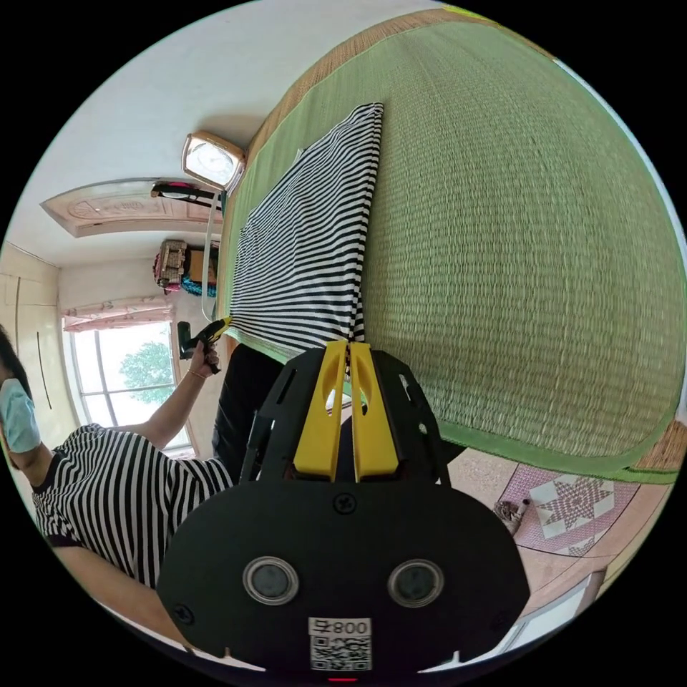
What's the distance from my viewpoint to the point at (456, 369)? Roughly is fine. 15 centimeters.
how far is the point at (456, 369) from the point at (469, 212) in real life
Roughly is fine. 14 centimeters.
How far away does the point at (454, 289) sit from the point where this was shot? Roughly is fine. 15 centimeters.
Can you estimate how far the point at (210, 271) is from the point at (476, 391)? Roughly is fine. 317 centimeters.
